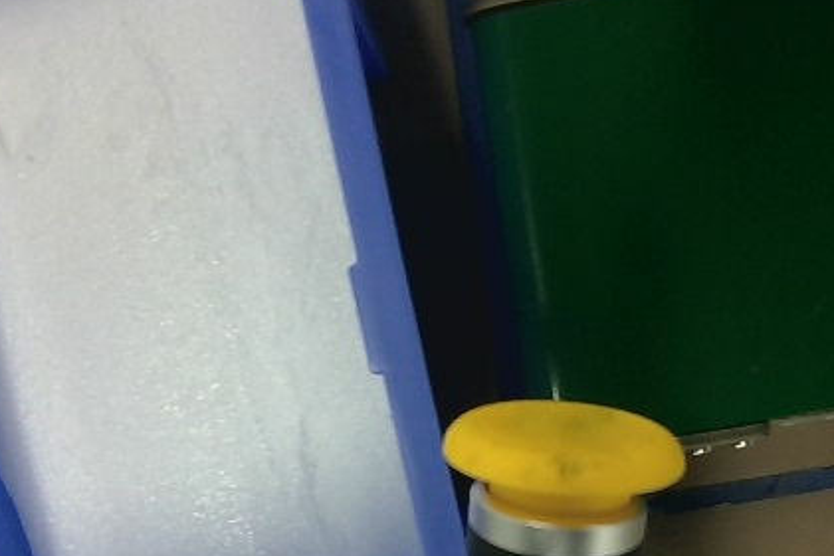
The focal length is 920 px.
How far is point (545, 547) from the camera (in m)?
0.149
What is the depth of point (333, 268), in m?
0.349
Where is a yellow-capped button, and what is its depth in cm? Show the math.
Pixel: (555, 463)
Edge pixels: (445, 453), (682, 473)
Size in the image = √((682 - 445)² + (473 - 453)²) = 238 px
Real size ≈ 4.2 cm
Distance = focal length · real size / size in the image = 920 · 4.2 / 238 = 16.2 cm
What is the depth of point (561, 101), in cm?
30.4
